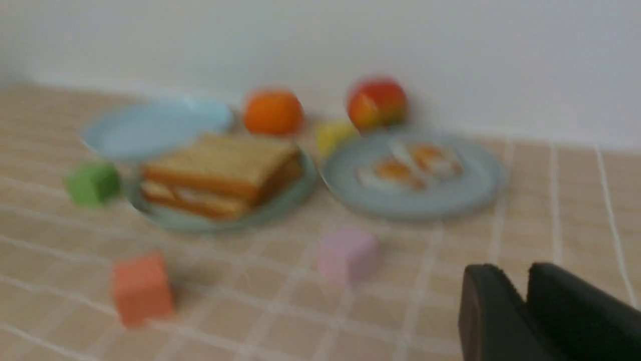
Question: Q: distance between pixel <334, 191> and pixel <333, 104>, in millimeters?
Answer: about 239 millimetres

Question: Pixel <18, 162> — depth, in millimeters?
Answer: about 555 millimetres

Question: Depth reading at pixel <318, 188>, in millimeters?
Answer: about 476 millimetres

Question: is pixel <333, 104> behind pixel <124, 57> depth-wise
Answer: no

Question: what is distance of pixel <469, 108> to the camera
Answer in millimeters.
Answer: about 575 millimetres

Question: distance camera pixel <621, 55>
Answer in millimeters.
Answer: about 486 millimetres

Question: how far pixel <318, 188> from pixel <18, 162>
Answer in millimeters.
Answer: about 376 millimetres

